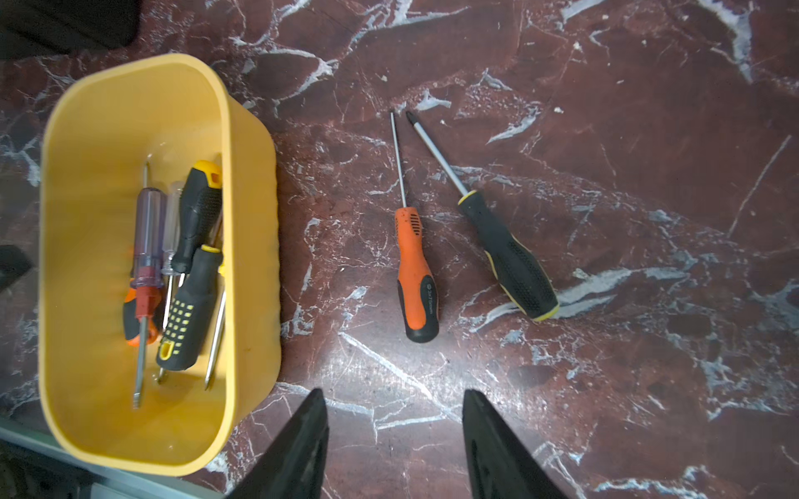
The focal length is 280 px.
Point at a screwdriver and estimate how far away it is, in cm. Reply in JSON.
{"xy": [520, 274], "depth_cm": 16.5}
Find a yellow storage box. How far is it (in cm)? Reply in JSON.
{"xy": [156, 106], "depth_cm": 22.2}
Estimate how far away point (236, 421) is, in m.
0.166
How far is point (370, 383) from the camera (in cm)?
20.9
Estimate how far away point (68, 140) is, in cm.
21.2
